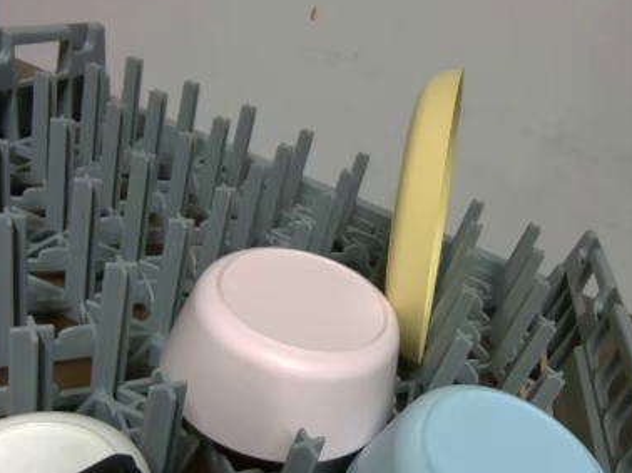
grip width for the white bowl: 10.4 cm
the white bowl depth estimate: 22.2 cm
